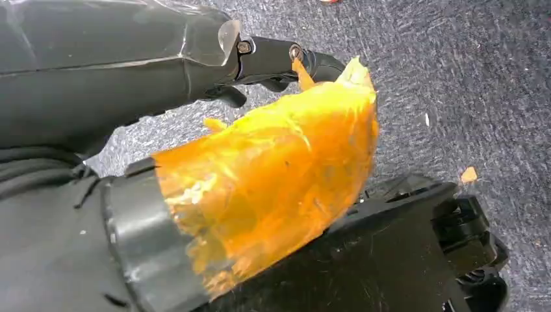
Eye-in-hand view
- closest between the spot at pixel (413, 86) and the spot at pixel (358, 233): spot at pixel (358, 233)
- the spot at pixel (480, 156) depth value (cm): 51
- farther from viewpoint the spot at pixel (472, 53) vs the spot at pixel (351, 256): spot at pixel (472, 53)
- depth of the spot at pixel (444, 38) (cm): 54
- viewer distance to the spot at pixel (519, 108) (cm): 48
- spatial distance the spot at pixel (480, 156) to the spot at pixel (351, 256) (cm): 52
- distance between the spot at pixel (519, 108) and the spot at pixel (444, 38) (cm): 18
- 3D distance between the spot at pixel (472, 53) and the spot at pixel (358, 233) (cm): 55
